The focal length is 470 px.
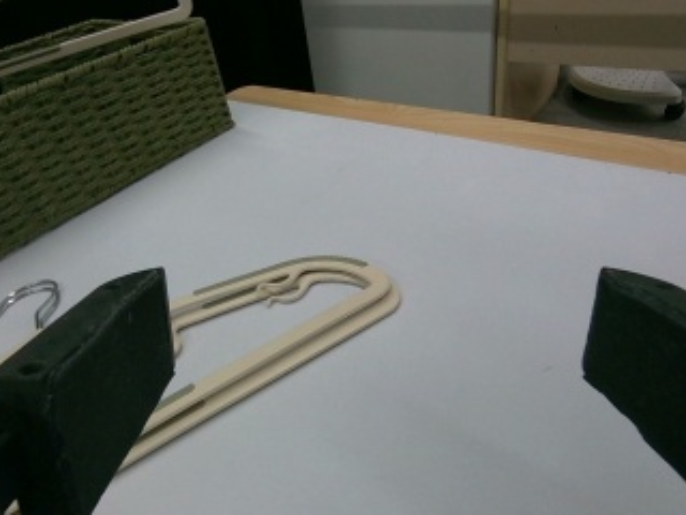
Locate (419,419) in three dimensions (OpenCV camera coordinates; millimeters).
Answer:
(37, 79, 228)

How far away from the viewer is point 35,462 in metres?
0.060

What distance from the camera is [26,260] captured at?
399mm

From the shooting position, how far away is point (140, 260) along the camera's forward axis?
1.222 ft

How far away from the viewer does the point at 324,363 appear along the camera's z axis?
0.864ft

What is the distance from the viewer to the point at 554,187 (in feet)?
1.183

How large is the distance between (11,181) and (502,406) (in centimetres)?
42.1

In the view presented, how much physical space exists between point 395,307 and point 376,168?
18.1 centimetres

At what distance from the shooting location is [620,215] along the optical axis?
32.2 cm

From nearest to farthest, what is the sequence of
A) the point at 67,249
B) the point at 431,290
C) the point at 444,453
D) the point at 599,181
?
the point at 444,453, the point at 431,290, the point at 599,181, the point at 67,249

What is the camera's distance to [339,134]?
50.0 cm

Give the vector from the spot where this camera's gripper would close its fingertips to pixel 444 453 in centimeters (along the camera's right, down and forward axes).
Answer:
(3.9, 8.3, 10.0)

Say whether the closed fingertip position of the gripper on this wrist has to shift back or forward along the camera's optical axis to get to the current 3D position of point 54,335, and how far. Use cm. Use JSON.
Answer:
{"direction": "back", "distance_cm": 4.5}

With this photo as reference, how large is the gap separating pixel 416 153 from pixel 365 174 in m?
0.057

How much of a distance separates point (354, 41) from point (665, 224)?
1.519 meters

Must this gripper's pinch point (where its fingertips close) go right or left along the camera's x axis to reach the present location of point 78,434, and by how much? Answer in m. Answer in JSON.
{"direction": "left", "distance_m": 0.044}

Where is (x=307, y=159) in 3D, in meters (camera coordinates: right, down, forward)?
(-0.035, -0.097, 0.464)

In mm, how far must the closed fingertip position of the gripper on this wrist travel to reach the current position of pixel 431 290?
190

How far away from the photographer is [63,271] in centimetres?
37.9

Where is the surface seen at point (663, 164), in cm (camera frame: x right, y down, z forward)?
(27.0, -7.9, 39.3)

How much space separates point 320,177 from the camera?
432 millimetres

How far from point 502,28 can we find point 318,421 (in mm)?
1444

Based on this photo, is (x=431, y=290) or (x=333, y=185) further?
(x=333, y=185)

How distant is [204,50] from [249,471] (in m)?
0.439

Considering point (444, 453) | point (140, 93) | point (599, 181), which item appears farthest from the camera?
point (140, 93)

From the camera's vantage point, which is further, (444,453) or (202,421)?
(202,421)

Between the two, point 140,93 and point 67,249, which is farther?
point 140,93
